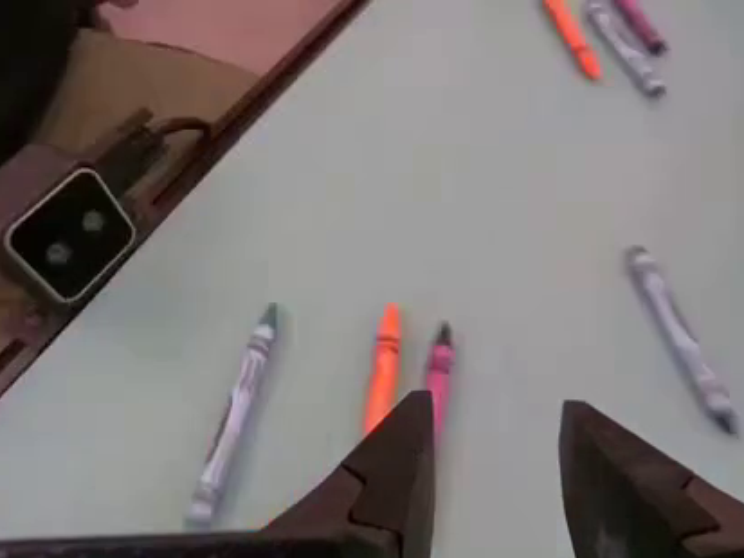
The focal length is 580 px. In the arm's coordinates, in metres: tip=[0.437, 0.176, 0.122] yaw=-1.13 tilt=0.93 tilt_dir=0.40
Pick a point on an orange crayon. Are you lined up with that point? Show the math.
Orange crayon: at (384, 366)
Going straight down, the gripper lands at: (464, 538)
Gap right in the picture ≈ -0.029 m
Gap up in the picture ≈ 0.056 m
Picture right, in the arm's axes = (cos(yaw), sin(yaw)) = (cos(-1.13), sin(-1.13)) = (0.427, -0.904)
Picture up, in the arm's axes = (-sin(yaw), cos(yaw)) = (0.904, 0.427)
Move = gap right × picture right + gap up × picture up = -0.029 × (0.427, -0.904) + 0.056 × (0.904, 0.427) = (0.038, 0.050) m
New position = tip + move = (0.437, 0.176) + (0.038, 0.050) = (0.475, 0.226) m
Length of the move = √(0.038² + 0.050²) = 0.063 m
Lined up (within 0.02 m)? 0.063 ≥ 0.02, so no
